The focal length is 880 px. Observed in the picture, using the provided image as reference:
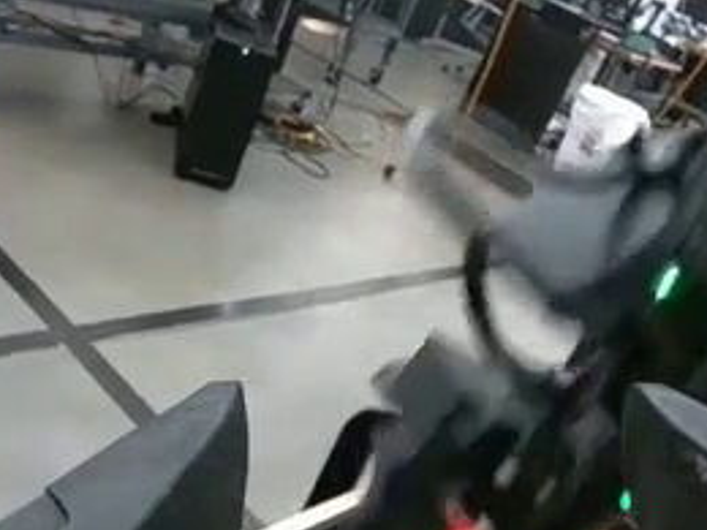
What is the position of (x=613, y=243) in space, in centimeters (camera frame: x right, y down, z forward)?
(8.6, -0.7, 28.9)

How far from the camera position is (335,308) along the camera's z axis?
3.033 meters

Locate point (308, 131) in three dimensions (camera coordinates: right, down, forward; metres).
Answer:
(-0.228, -0.681, 4.530)

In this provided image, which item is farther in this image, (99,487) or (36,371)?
(36,371)

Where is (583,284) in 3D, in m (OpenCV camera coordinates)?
(0.075, 0.006, 0.285)

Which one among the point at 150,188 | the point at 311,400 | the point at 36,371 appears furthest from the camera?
the point at 150,188

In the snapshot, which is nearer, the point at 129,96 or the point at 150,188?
the point at 150,188

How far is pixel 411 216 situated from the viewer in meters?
4.167

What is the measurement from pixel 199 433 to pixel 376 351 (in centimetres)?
278.7

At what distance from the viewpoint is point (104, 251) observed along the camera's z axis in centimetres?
276.6

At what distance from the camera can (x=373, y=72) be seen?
599.8cm

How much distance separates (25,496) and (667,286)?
1699mm

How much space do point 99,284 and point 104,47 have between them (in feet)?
5.160

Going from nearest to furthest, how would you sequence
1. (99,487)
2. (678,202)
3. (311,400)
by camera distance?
(99,487), (678,202), (311,400)

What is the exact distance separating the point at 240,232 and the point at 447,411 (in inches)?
118.51

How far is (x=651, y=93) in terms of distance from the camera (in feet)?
18.542

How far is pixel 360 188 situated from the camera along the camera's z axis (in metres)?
4.257

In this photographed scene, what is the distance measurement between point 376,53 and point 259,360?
391.7 centimetres

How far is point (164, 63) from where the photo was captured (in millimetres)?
4092

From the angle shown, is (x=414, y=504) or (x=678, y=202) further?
(x=414, y=504)

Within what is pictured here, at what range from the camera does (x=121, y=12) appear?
3.677 meters

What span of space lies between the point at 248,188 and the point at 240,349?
128.5 centimetres

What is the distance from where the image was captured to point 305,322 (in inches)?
113.24
